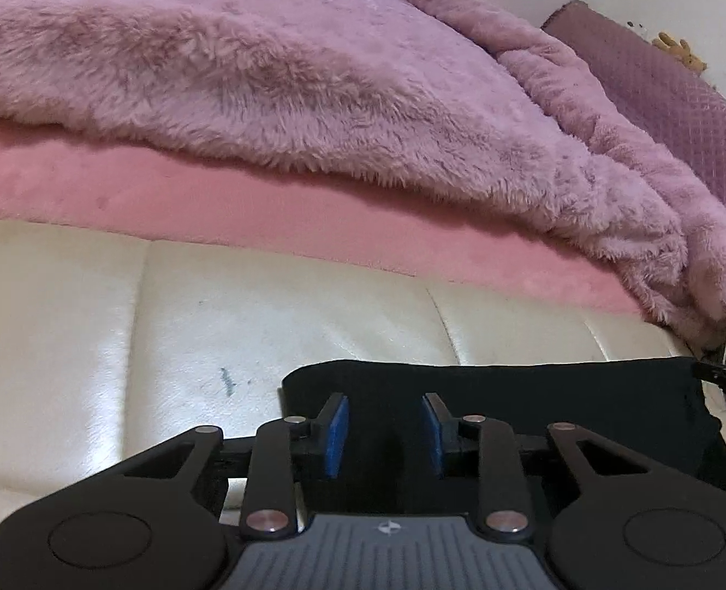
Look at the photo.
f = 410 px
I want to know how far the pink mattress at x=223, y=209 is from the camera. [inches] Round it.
roughly 11 inches
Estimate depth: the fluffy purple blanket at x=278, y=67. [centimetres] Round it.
roughly 25 centimetres
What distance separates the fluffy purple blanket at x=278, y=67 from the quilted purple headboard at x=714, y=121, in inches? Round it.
roughly 65 inches
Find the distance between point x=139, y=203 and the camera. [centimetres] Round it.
roughly 24 centimetres
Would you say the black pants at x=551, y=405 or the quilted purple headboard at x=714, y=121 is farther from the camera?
the quilted purple headboard
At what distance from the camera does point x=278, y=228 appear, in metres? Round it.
roughly 0.28 metres
